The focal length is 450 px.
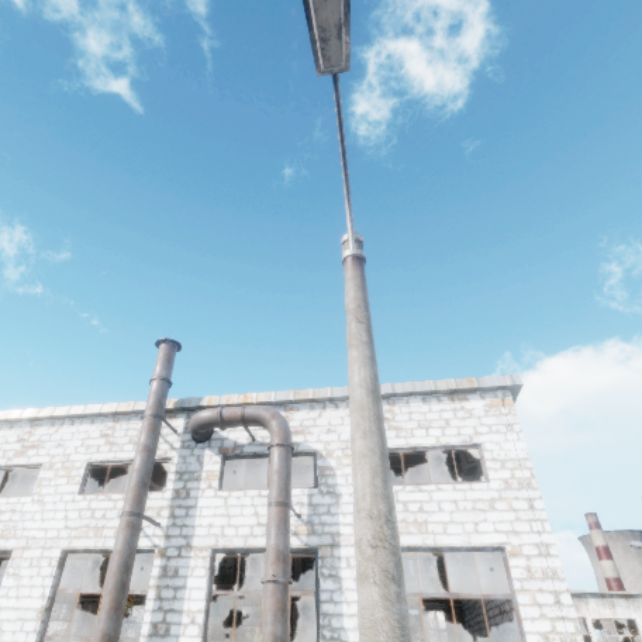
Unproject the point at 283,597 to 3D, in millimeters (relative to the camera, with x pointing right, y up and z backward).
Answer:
(-860, -6225, -9929)

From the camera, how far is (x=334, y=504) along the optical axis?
39.7ft

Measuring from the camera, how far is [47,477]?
44.6 feet

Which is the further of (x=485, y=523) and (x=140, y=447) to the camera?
(x=140, y=447)

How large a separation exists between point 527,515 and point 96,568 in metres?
29.3

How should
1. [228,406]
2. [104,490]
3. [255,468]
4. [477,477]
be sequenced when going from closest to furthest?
[228,406] < [477,477] < [255,468] < [104,490]

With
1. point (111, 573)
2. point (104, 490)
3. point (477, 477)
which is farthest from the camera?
point (104, 490)

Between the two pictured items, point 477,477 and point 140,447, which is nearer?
point 140,447

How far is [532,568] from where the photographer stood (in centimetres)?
1076

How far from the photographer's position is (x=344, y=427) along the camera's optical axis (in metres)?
13.4

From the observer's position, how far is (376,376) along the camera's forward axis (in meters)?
4.46

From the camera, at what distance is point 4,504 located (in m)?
13.2

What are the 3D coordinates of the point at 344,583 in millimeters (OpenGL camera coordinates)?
(531, -6458, -10976)

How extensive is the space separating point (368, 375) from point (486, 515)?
9.10 m

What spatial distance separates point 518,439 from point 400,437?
308cm

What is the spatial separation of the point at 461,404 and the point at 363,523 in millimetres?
10412

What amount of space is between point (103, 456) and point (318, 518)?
7165 mm

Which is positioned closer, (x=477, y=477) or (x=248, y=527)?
(x=248, y=527)

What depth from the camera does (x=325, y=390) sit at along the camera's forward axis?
13.9 m

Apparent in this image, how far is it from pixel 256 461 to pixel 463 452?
8.02 metres

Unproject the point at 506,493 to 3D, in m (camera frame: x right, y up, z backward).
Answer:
(4.64, -4.43, -11.78)

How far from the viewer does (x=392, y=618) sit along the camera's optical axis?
320 centimetres

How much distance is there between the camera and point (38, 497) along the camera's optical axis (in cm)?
1323
